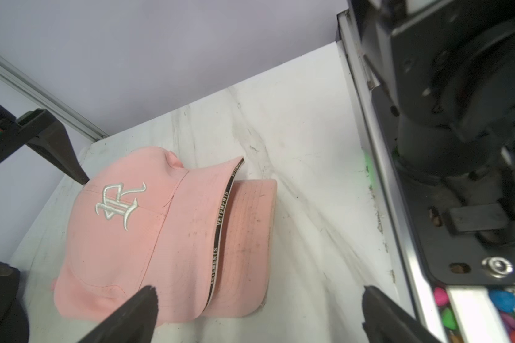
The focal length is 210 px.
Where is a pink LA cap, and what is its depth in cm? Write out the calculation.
Pixel: (171, 227)
Edge pixels: (157, 324), (173, 153)
Span in pixels = sqrt((173 - 157)**2 + (324 - 153)**2) = 172 px
Physical span ~ 18.4 cm
Depth = focal length * physical span / span in pixels = 210 * 18.4 / 172 = 22.5 cm
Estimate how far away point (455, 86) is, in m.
0.09
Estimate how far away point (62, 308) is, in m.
0.23
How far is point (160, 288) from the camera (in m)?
0.19
